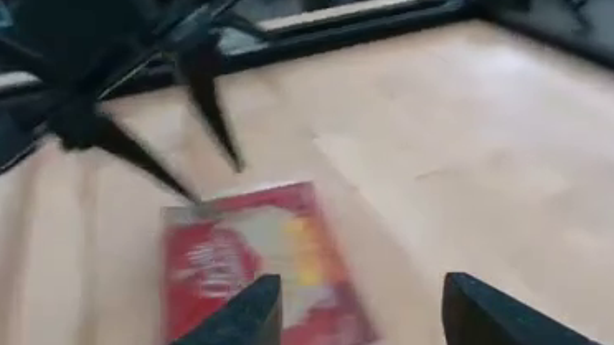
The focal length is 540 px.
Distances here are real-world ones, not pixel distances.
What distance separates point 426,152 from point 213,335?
36.5 cm

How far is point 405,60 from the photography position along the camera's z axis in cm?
59.9

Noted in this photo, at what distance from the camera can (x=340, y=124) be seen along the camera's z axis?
480mm

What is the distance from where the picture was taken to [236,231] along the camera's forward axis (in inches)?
14.11

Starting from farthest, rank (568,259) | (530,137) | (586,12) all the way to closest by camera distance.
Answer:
(586,12) > (530,137) > (568,259)

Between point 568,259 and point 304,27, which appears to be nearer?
point 568,259

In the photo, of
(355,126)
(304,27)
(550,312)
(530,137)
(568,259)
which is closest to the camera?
(550,312)

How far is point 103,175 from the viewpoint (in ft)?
1.473

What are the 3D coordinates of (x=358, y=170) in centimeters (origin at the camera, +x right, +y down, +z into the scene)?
(4.0, -0.1, 40.8)

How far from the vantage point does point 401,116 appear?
0.480 meters

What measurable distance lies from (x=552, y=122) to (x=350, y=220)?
0.206m

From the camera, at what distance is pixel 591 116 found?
1.450 ft

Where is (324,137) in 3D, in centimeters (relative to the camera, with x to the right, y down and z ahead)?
(1.5, -2.9, 46.2)

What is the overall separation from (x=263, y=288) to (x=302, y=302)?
20.6 cm

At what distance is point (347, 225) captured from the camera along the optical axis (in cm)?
35.3

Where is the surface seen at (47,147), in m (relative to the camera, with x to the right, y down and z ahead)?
(-0.248, -0.023, 0.511)

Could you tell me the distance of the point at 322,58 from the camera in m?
0.628

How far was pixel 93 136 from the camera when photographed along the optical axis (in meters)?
0.261

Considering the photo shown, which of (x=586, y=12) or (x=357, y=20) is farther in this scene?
(x=586, y=12)

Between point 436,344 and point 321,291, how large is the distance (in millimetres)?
71

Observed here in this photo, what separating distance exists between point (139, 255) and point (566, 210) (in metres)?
0.280

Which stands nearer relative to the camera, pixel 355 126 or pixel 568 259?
pixel 568 259

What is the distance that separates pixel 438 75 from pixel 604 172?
21.8cm
